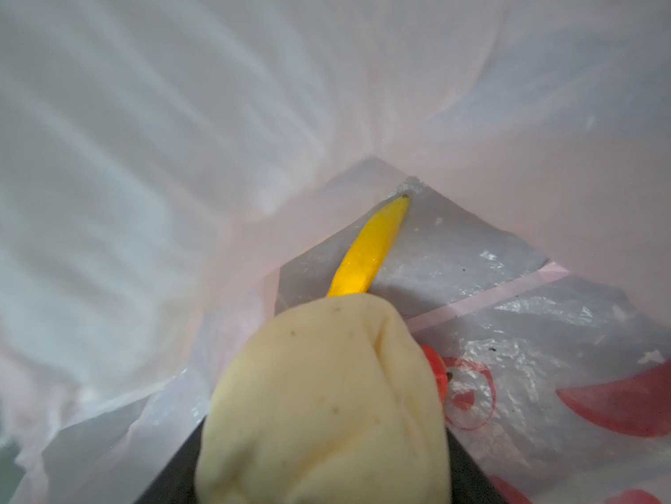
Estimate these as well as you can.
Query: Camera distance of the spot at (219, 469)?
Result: approx. 6.1 cm
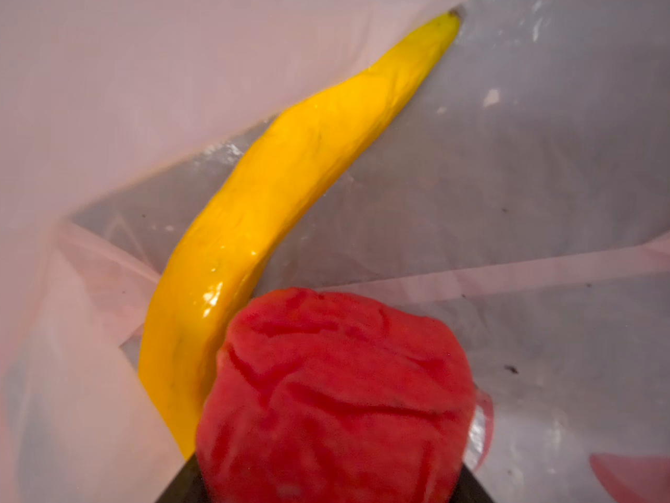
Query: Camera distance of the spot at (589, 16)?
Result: approx. 11.3 cm
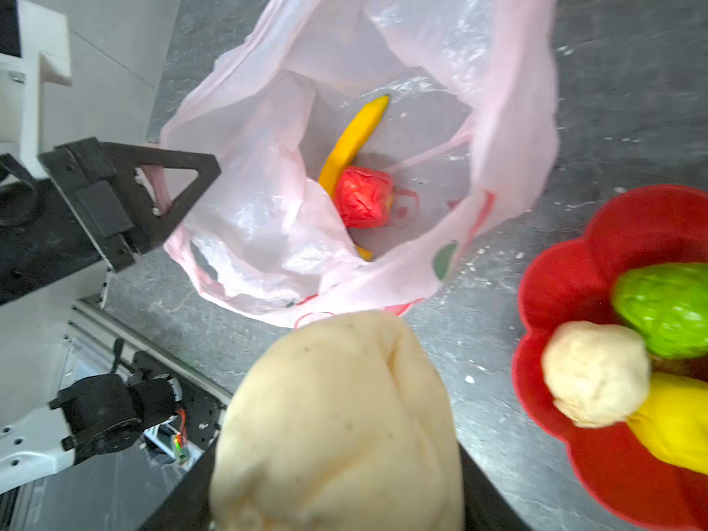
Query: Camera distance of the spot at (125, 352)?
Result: approx. 50.8 cm
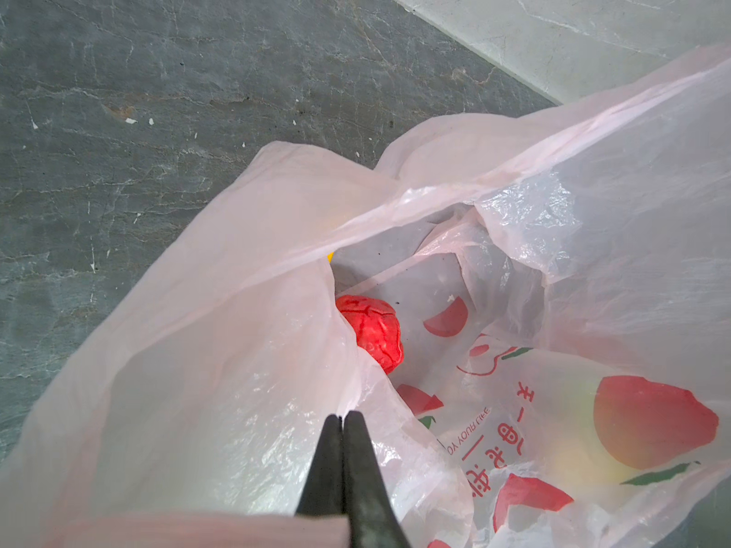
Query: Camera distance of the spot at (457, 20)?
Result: approx. 44.1 cm
